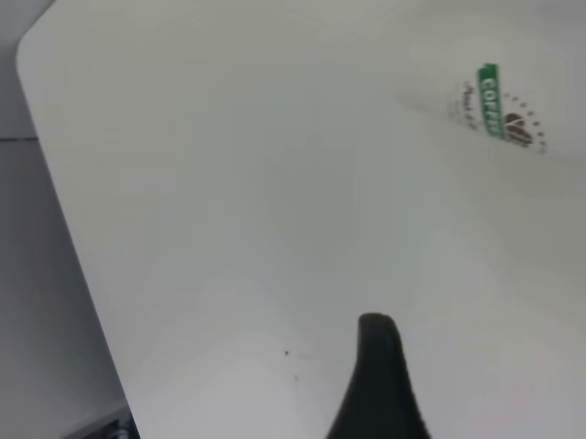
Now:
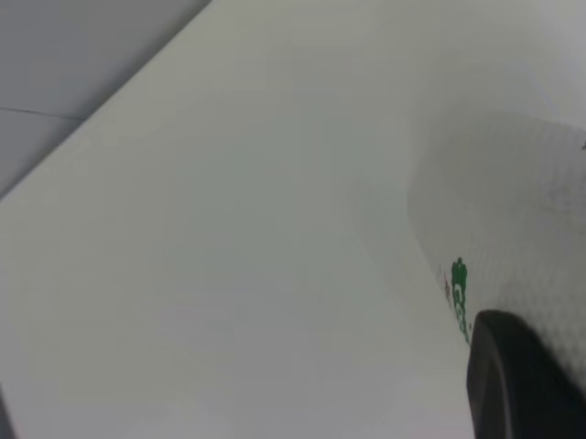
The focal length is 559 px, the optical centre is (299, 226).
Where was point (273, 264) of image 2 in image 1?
[283, 80]
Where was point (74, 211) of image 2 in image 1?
[109, 24]
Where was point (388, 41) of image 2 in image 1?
out of view
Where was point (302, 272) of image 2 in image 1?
[309, 88]
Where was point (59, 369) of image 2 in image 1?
[91, 174]
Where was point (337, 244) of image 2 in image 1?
[343, 61]
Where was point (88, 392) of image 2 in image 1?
[115, 195]
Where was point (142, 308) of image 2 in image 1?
[164, 120]
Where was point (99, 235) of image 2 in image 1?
[130, 48]
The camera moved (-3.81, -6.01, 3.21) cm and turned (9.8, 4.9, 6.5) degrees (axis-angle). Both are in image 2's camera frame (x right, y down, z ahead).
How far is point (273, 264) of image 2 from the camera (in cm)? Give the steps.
In image 1: (283, 80)
Lens distortion: small
Without the rotation = (283, 80) rotated by (-9.8, -4.9, -6.5) degrees = (225, 183)
Parallax in y = 183 - 264 = -81 px
Pixels from centre = 183 - 226 = -43 px
Depth = (focal length * move down - pixels from centre * move ahead) / parallax = (559 * (-6.01) - (-43) * 3.21) / (-81) = (-3359.59 - (-138.03)) / (-81) = -3221.56 / (-81) = 39.8 cm
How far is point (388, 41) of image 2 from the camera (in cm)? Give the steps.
In image 1: out of view, so can't triangulate
Depth: about 35.0 cm
